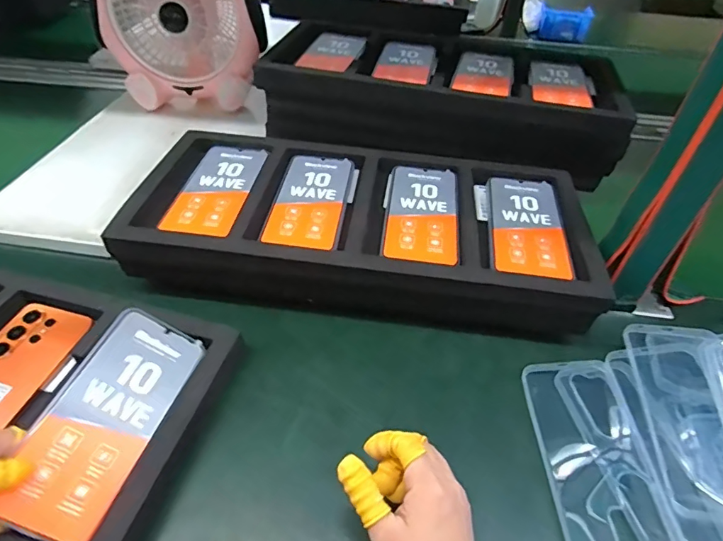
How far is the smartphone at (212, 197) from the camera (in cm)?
52.4
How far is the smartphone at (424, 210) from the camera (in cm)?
51.1
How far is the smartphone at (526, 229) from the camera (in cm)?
50.1
